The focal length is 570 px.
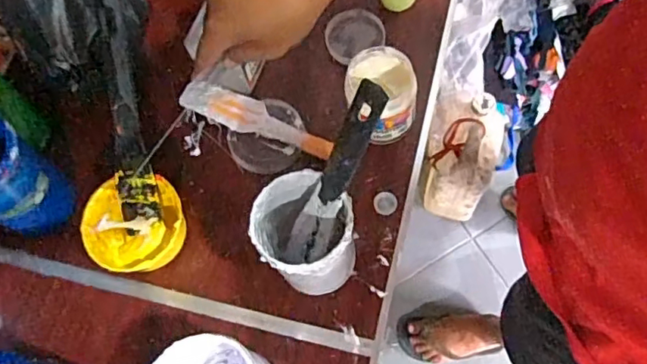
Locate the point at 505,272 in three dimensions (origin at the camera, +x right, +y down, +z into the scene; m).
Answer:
(0.429, 0.213, 1.331)

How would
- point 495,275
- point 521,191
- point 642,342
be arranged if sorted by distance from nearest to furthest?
1. point 642,342
2. point 521,191
3. point 495,275

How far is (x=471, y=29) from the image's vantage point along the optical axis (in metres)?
1.11

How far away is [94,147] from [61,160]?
0.135 feet

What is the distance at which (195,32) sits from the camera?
703 mm

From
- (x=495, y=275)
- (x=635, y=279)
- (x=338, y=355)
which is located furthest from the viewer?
(x=495, y=275)

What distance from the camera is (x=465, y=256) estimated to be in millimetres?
1353

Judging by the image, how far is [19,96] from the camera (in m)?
0.66

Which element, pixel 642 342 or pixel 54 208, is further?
pixel 54 208

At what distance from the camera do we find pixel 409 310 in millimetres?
1314

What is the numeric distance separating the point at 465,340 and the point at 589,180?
37.38 inches

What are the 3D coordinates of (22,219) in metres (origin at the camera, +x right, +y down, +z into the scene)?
(-0.353, 0.044, 0.678)

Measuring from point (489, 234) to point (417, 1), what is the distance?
0.73 m

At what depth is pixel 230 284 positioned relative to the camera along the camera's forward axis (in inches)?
26.66

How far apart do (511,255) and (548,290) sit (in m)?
0.87

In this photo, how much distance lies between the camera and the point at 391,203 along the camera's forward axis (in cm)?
69.3

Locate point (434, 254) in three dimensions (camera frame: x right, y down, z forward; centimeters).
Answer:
(26.8, 17.5, 136.1)

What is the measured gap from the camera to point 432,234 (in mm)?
1374

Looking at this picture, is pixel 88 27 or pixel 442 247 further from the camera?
pixel 442 247

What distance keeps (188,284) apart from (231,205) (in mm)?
110

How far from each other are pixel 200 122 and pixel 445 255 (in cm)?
79.8

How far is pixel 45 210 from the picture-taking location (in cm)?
68.4

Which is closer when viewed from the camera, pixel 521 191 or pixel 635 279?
pixel 635 279
